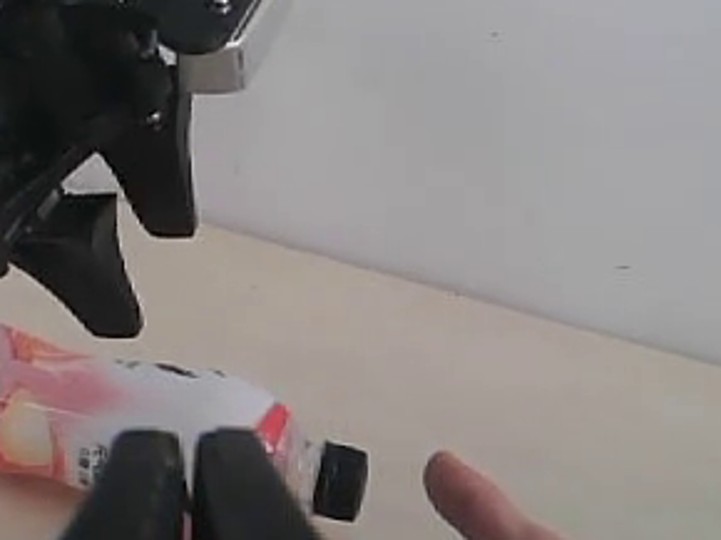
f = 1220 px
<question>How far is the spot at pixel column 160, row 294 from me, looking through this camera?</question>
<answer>72.5 centimetres</answer>
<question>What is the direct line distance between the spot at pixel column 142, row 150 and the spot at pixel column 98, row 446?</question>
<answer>13.8 centimetres</answer>
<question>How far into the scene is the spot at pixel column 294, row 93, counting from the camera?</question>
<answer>76.3 centimetres</answer>
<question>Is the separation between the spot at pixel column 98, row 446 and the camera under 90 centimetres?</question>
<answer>Yep</answer>
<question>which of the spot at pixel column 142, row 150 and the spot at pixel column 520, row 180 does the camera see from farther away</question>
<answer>The spot at pixel column 520, row 180</answer>
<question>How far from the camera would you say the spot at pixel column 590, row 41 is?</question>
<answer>69.2 centimetres</answer>
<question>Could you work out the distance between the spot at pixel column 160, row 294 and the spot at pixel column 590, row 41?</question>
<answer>28.3 centimetres</answer>
